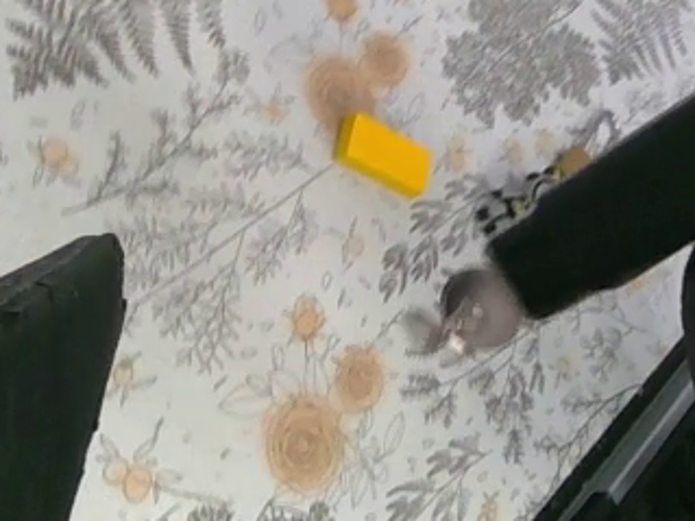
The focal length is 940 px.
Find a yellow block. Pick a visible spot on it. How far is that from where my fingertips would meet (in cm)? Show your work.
Where the fingertips would meet: pixel (393, 256), depth ~ 14.9 cm
Yellow block: pixel (373, 151), depth ~ 47.1 cm
Forward = object depth - fingertip depth = 47.1 - 14.9 = 32.2 cm
Right of the fingertips ~ -1.5 cm
Down from the fingertips ~ -1.2 cm
Total distance = sqrt(forward**2 + right**2 + down**2) = sqrt(32.2**2 + (-1.5)**2 + (-1.2)**2) = 32.3 cm
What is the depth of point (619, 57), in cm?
65.1
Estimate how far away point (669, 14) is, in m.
0.709
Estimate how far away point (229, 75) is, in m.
0.448
